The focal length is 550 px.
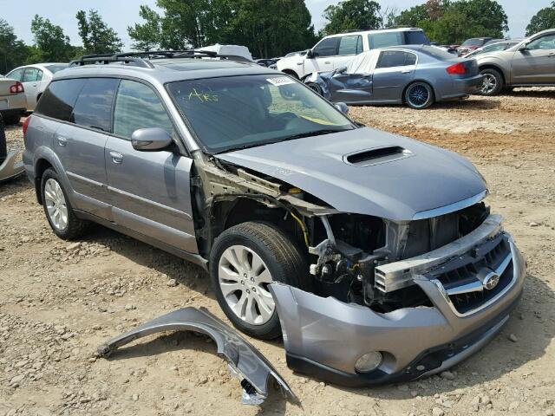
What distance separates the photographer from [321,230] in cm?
330

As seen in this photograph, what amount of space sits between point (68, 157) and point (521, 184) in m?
5.13

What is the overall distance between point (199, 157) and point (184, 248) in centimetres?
72

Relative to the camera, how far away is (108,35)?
2574 inches

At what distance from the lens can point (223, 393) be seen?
310 cm

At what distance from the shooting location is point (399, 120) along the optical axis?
11289 millimetres

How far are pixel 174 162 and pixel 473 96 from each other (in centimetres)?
1213

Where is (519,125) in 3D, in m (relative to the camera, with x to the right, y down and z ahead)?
(4.53, -1.55, 10.30)

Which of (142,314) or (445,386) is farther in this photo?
(142,314)

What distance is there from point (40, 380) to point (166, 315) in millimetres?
838

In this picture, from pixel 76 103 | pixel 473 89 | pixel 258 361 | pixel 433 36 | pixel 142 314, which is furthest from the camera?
pixel 433 36

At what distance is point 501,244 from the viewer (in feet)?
11.5

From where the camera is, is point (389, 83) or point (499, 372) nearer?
point (499, 372)

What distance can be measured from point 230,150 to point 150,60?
1.54 m

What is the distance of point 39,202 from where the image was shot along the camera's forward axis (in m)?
5.91

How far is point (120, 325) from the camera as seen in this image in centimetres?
392

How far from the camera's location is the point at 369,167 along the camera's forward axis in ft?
11.2

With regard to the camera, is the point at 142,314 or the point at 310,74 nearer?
the point at 142,314

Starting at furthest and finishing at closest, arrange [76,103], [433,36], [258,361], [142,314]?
[433,36]
[76,103]
[142,314]
[258,361]

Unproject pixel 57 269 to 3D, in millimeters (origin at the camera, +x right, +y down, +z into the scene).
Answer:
(-1975, 549, 4949)

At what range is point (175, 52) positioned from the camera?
18.2 ft

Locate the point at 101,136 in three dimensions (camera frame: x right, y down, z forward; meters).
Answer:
(-1.47, -0.60, 4.62)

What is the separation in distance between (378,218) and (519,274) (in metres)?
1.01
